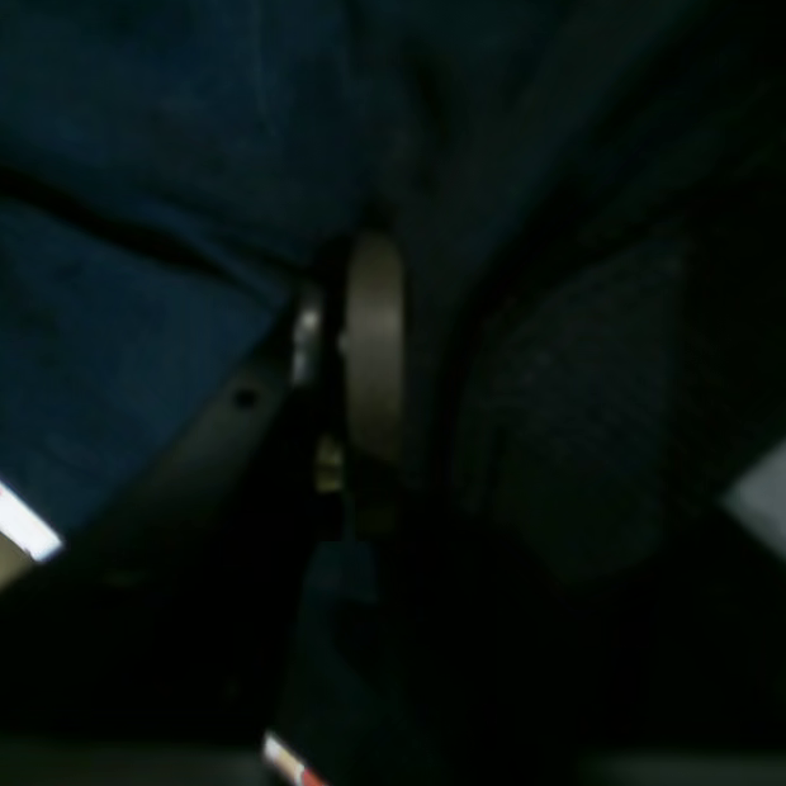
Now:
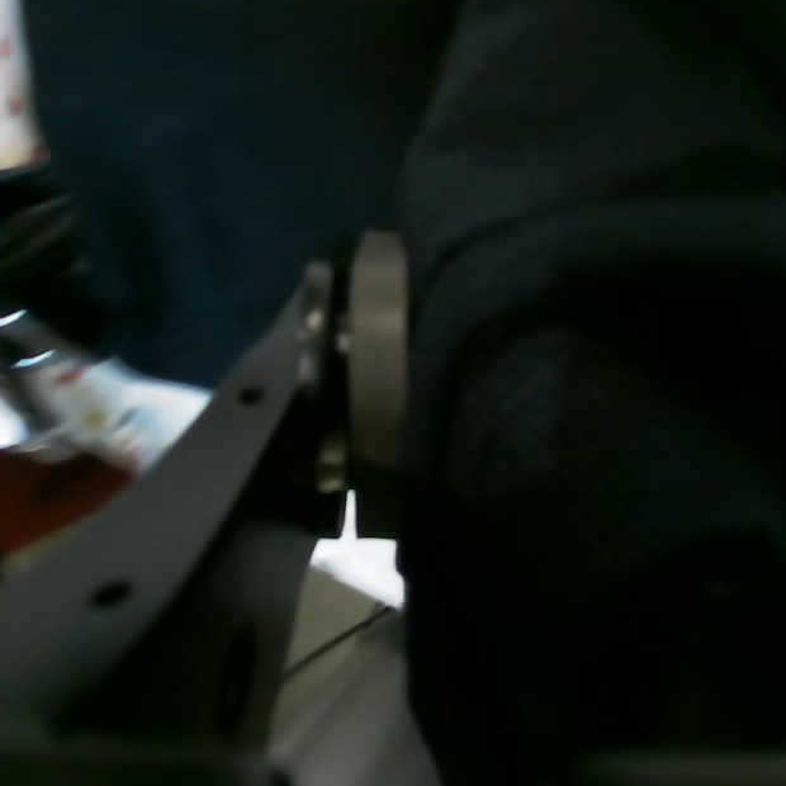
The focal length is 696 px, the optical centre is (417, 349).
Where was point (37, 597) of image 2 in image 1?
on the gripper
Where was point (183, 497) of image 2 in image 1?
on the gripper
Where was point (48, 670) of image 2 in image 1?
on the gripper
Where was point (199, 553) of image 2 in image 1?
on the gripper
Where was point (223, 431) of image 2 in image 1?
on the gripper
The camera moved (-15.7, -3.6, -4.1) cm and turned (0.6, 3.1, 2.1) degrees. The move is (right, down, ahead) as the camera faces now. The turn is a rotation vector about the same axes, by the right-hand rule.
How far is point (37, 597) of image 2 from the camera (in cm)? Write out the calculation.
Same point in image 1: it moves with the camera, so can't triangulate
Depth by eye ≈ 5.8 cm
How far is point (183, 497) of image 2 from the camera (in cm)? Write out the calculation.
Same point in image 1: it moves with the camera, so can't triangulate
Depth by eye ≈ 7.0 cm
